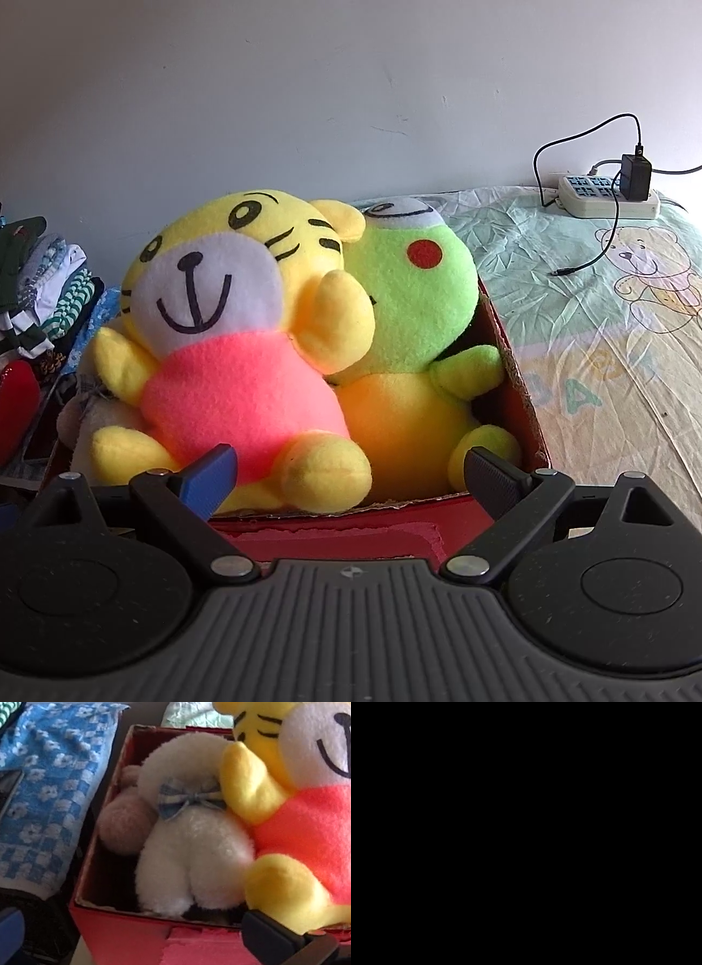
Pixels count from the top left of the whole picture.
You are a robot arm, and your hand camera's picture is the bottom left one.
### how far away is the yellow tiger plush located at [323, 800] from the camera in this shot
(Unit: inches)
approximately 6.3in

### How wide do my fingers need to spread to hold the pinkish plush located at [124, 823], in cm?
approximately 3.8cm

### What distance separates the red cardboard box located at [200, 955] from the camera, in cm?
approximately 19.7cm

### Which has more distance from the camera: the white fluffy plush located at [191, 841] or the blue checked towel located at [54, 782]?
the blue checked towel

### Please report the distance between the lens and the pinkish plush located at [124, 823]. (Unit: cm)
approximately 20.7cm

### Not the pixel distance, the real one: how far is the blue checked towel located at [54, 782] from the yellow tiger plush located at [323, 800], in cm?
approximately 40.1cm

